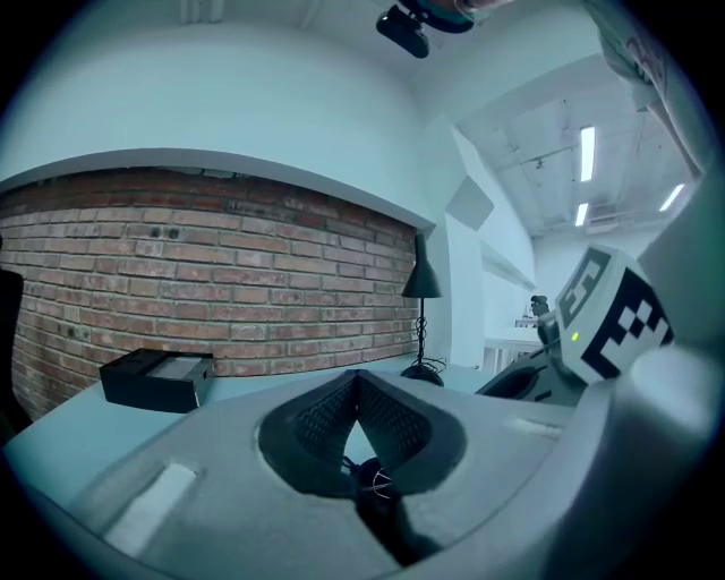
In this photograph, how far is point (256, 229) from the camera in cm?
51.4

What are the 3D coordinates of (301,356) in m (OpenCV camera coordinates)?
(-0.212, 0.243, 0.568)

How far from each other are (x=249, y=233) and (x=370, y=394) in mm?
613

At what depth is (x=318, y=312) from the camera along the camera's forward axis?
2.020 ft

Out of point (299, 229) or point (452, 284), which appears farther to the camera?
point (452, 284)

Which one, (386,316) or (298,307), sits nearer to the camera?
(298,307)

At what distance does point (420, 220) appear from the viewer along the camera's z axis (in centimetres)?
79.7

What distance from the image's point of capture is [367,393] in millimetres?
93

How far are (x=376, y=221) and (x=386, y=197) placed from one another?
149 mm

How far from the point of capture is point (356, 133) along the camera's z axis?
60.5 centimetres

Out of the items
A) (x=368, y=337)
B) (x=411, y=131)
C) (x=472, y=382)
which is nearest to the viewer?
(x=472, y=382)

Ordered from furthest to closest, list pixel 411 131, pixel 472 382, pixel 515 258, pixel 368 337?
pixel 515 258 > pixel 411 131 > pixel 368 337 > pixel 472 382

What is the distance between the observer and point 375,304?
2.478 feet

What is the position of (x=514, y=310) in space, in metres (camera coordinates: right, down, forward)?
(2.543, 0.378, 2.264)

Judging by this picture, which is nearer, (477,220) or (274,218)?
(274,218)

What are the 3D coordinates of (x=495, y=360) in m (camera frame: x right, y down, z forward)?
(1.443, 0.783, 1.481)

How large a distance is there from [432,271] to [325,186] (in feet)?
1.574

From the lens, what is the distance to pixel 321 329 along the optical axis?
24.17 inches

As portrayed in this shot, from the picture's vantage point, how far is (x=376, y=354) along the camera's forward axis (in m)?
0.739

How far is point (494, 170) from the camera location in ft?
6.752

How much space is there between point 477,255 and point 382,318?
733mm

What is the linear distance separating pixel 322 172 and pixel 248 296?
0.478 meters

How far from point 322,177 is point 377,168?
27.9 centimetres
